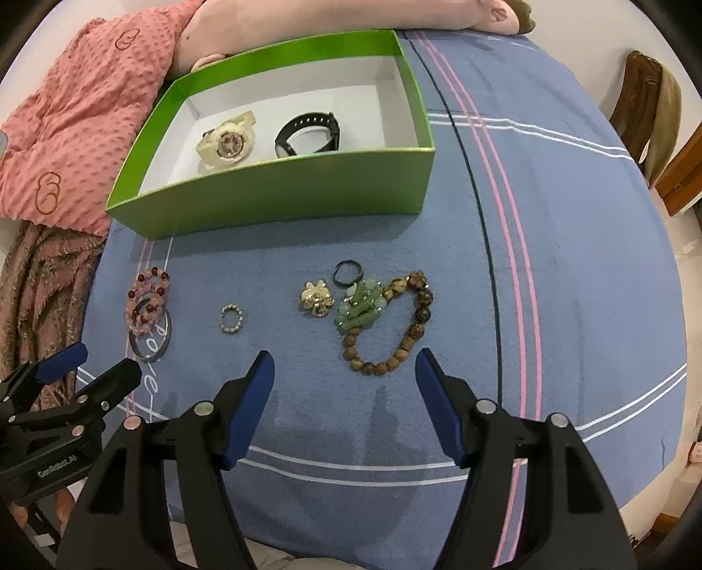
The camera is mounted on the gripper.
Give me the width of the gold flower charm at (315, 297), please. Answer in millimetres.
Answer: About 22 millimetres.
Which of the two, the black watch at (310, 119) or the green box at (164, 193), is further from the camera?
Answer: The black watch.
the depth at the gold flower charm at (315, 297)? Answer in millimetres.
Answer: About 182 millimetres.
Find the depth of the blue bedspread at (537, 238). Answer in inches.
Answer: About 7 inches.
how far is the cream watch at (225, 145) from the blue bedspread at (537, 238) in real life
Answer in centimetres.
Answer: About 30 centimetres.
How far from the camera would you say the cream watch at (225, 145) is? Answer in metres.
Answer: About 0.22 metres.
